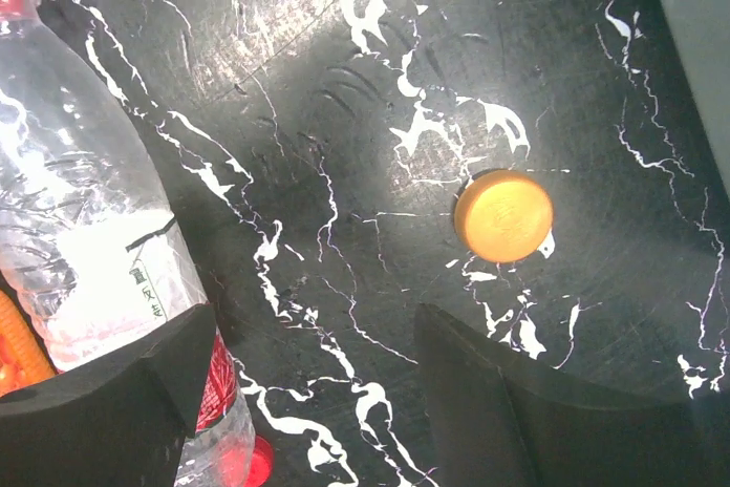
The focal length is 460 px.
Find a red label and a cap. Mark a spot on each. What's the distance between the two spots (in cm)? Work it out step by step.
Red label: pixel (218, 398), depth ≈ 18.9 cm
Cap: pixel (506, 207), depth ≈ 19.3 cm
Gap across the image ≈ 14.5 cm
Depth gap = 19.3 - 18.9 = 0.4 cm
Distance = sqrt(gap across the image^2 + depth gap^2) = sqrt(14.5^2 + 0.4^2) = 14.5 cm
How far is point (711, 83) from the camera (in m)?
0.173
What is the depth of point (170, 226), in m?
0.177
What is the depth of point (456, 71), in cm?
18.3
